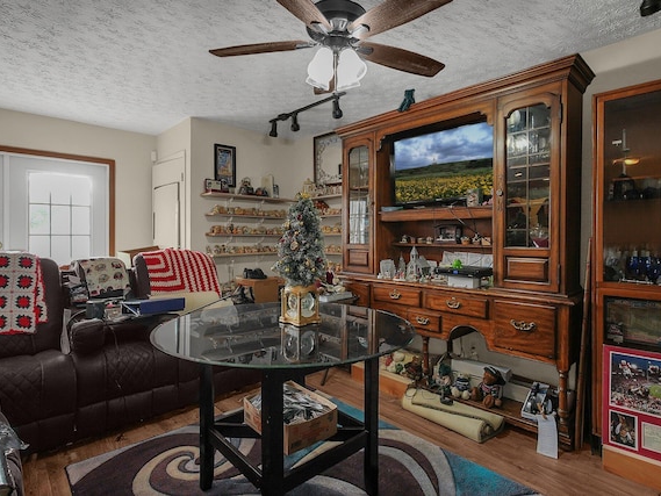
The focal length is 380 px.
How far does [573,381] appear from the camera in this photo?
8.36 ft

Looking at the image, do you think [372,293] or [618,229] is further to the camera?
[372,293]

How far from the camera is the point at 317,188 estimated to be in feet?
14.2

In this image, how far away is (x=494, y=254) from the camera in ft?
8.19

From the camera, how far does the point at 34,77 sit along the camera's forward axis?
2.95 metres

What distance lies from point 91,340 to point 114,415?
458mm

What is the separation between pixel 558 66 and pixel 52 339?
3426 millimetres

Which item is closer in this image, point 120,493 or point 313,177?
point 120,493

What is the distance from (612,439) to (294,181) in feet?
12.7

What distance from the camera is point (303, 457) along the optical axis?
6.72ft

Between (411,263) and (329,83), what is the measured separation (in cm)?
163

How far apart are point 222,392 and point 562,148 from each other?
8.86ft

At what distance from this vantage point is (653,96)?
1955 mm

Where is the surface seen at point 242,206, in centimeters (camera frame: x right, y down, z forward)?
(-104, -49, 447)

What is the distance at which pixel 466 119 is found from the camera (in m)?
2.85

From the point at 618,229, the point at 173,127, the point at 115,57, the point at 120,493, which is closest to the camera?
the point at 120,493

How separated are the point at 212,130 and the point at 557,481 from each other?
4.10 m

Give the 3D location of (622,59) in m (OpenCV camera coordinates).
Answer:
(1.81, -1.17, 2.38)

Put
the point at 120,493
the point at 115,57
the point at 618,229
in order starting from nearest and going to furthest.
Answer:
the point at 120,493, the point at 618,229, the point at 115,57

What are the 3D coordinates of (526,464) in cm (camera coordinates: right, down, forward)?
(104, 115, 204)

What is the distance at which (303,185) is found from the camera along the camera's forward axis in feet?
15.1

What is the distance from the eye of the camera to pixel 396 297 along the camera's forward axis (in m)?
2.98

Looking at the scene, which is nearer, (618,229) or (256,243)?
(618,229)
